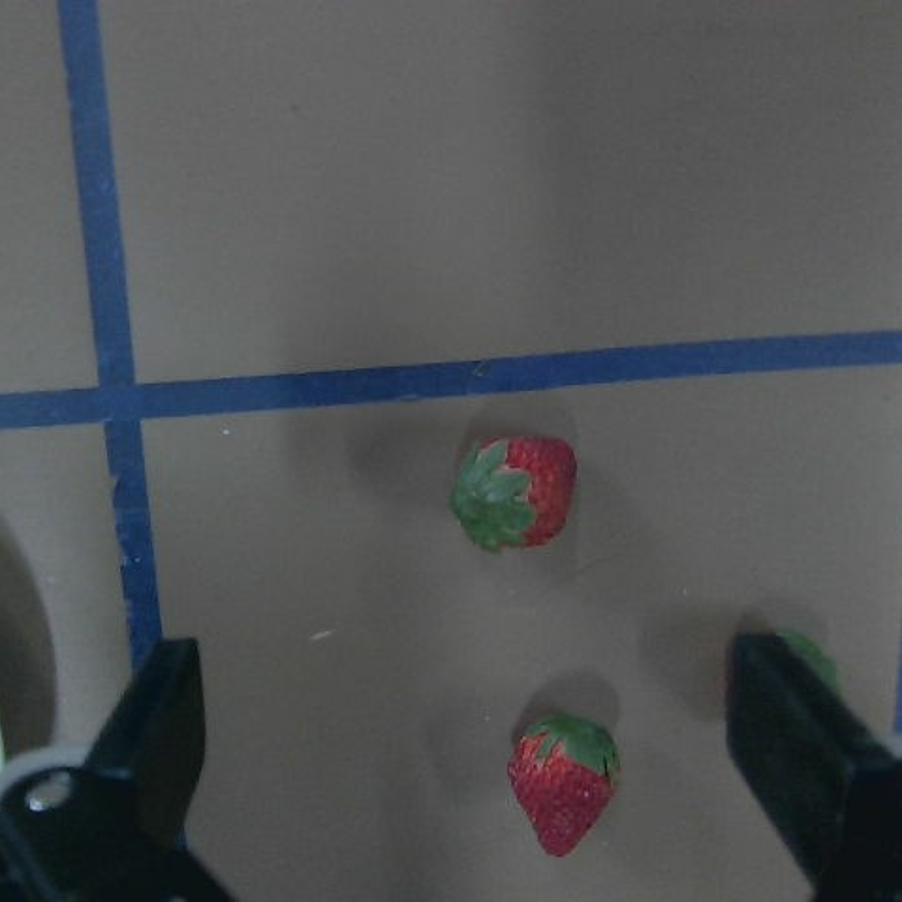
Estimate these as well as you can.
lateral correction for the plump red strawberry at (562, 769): Right
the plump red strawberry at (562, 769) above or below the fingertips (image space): Below
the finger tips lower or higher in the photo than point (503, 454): Lower
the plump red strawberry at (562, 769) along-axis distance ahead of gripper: 7.7 centimetres
